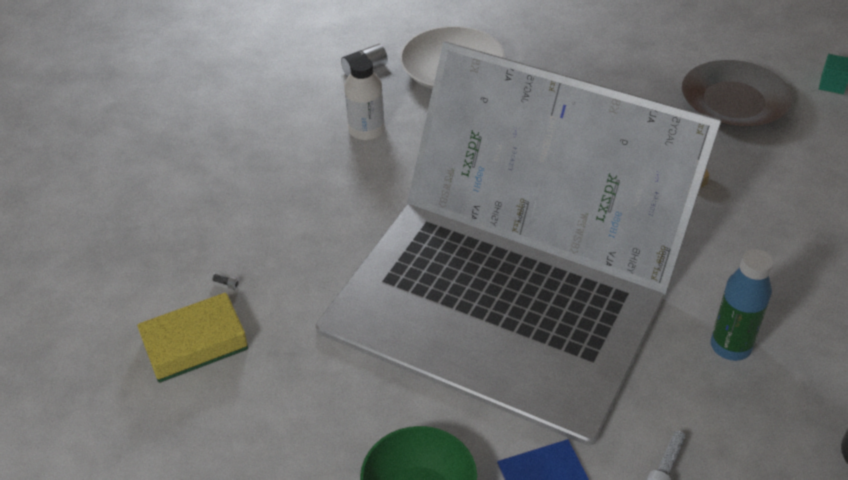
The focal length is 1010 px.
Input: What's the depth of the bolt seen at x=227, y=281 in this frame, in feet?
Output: 3.9
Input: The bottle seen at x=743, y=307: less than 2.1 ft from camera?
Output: Nope.
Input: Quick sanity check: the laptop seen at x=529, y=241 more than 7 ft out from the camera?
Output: Nope.
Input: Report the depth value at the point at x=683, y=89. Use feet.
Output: 4.6
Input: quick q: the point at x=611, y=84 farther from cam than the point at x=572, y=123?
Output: Yep.
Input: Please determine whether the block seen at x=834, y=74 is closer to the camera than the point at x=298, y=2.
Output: Yep.
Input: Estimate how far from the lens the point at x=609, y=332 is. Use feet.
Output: 3.7
